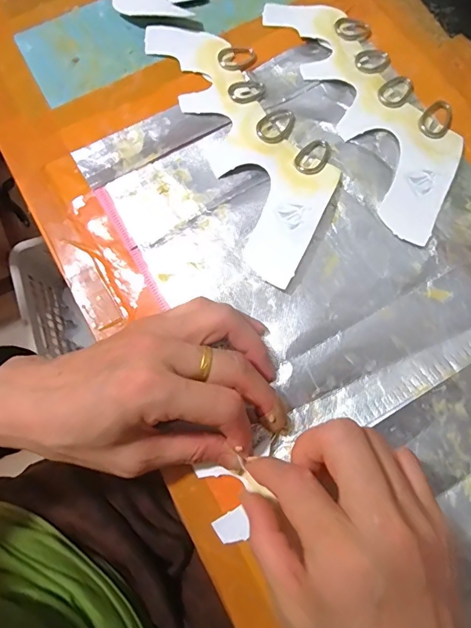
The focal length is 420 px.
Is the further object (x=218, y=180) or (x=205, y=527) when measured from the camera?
(x=218, y=180)

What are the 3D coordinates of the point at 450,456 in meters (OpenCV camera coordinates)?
(0.128, 0.084, 0.251)

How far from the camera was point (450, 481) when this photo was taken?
0.250m

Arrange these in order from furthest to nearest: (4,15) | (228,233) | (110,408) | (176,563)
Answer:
(176,563), (4,15), (228,233), (110,408)

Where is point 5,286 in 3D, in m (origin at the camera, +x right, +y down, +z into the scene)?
(-0.473, -0.061, 0.898)

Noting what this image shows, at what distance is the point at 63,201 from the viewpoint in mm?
283

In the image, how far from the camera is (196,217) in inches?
11.05

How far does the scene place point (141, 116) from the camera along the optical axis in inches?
11.77

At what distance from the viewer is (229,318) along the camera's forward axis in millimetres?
240

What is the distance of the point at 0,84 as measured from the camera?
304 mm

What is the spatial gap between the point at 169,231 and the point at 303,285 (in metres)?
0.095

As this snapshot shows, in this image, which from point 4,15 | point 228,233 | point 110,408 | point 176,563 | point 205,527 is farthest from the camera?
point 176,563

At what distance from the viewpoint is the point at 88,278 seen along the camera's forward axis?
0.903 ft

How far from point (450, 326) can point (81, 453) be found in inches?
8.90

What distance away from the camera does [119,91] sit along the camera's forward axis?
303 millimetres

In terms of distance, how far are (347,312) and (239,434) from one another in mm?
103

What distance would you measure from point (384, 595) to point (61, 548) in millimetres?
297

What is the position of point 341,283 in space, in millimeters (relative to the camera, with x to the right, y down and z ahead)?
(69, -21, 271)

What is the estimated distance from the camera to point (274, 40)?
308 millimetres

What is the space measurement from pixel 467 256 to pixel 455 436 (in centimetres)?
11.4

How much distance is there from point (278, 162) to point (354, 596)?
240mm

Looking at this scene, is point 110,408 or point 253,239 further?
point 253,239

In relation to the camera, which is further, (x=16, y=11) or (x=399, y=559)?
(x=16, y=11)
